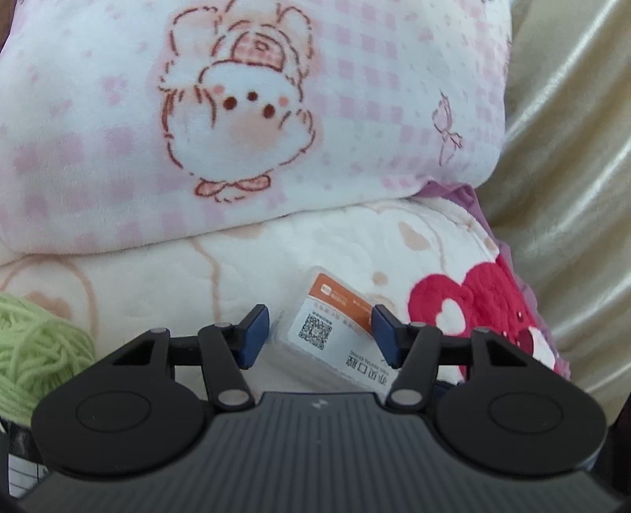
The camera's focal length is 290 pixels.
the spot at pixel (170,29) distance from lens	11.1 cm.
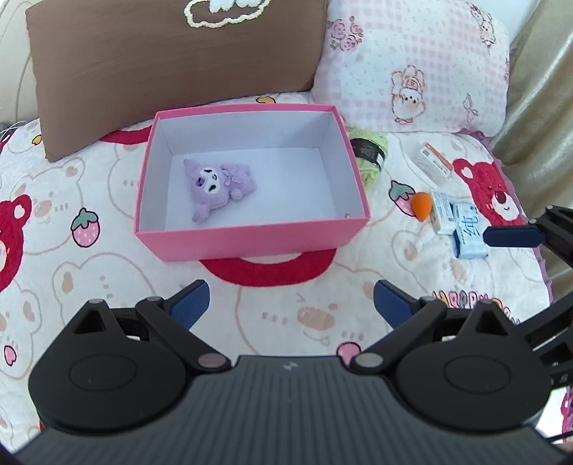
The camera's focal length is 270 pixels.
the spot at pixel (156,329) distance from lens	7.0 cm.
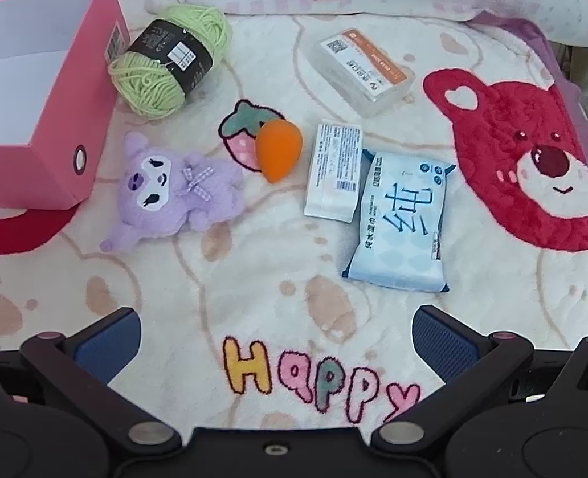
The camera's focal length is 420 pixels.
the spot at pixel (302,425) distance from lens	28.8 cm.
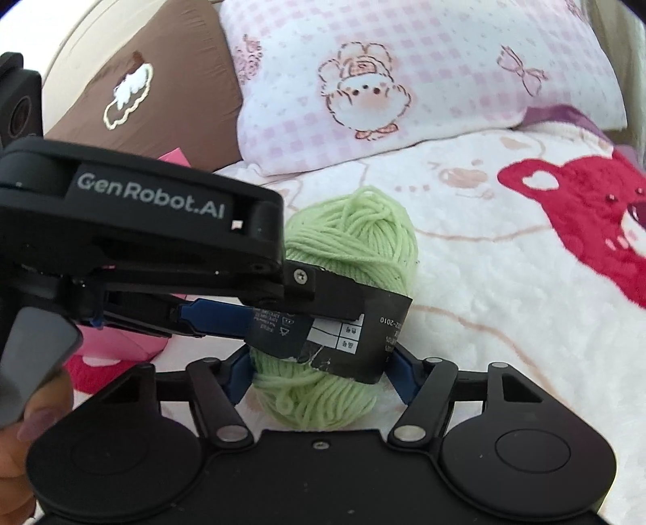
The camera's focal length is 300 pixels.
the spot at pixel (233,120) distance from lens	41.9 cm.
